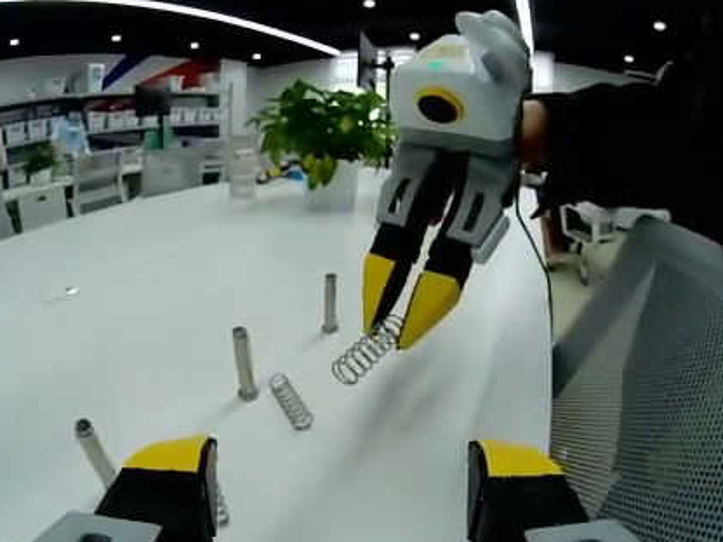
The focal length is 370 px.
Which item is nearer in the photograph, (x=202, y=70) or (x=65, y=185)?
(x=65, y=185)

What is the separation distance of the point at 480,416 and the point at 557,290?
277.4 centimetres

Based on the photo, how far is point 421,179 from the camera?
228mm

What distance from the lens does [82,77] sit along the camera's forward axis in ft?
11.895

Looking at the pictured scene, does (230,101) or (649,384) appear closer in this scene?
(649,384)

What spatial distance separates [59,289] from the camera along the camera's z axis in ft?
1.336

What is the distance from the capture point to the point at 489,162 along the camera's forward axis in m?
0.211

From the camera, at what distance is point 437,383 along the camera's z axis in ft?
0.956

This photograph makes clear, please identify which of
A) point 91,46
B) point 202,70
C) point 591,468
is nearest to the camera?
point 591,468

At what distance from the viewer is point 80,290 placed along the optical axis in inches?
16.11

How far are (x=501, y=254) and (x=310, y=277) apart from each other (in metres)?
0.360

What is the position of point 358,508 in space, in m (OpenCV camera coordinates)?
(-0.001, 0.134, 0.177)

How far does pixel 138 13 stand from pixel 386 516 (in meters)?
5.875

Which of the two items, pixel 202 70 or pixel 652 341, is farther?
pixel 202 70

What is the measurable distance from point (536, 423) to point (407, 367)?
0.121m

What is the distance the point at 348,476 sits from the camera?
0.199 m

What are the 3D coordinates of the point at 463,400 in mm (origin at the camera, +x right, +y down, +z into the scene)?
(81, 102, 271)

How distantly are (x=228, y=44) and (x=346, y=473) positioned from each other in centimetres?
712.0

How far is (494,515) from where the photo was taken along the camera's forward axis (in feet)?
0.215

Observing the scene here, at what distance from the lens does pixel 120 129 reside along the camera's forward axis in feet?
13.834

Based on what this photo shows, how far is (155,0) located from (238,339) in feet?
14.082

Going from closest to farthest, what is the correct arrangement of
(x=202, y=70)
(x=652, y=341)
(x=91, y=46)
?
(x=652, y=341), (x=91, y=46), (x=202, y=70)

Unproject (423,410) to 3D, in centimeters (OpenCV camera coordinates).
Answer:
(4.7, 10.5, 26.0)
